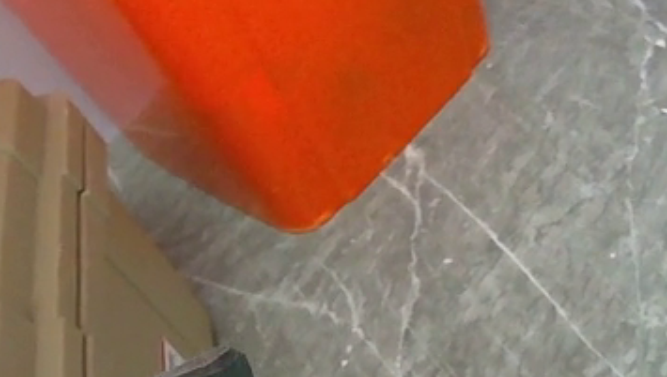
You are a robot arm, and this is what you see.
Give the depth of the spot at pixel (x=440, y=211) relative to the camera. Use a full sentence.
=> The spot at pixel (x=440, y=211) appears at a camera distance of 56.2 cm.
From this vantage point, how far off is the spot at pixel (x=551, y=211)? Use a full sentence.
=> Measured from the camera, the spot at pixel (x=551, y=211) is 52.4 cm away.
What depth does the camera see the spot at pixel (x=36, y=287) at? Use a full sentence.
=> From the viewpoint of this photo, the spot at pixel (x=36, y=287) is 35.3 cm away.
How far is the spot at pixel (x=145, y=120) from me, looking through this camera? Use a full sentence.
=> In camera coordinates, the spot at pixel (x=145, y=120) has a depth of 63.1 cm.
Depth reading at the spot at pixel (x=53, y=44)? Use a full sentence.
=> The camera sees the spot at pixel (x=53, y=44) at a depth of 64.3 cm.
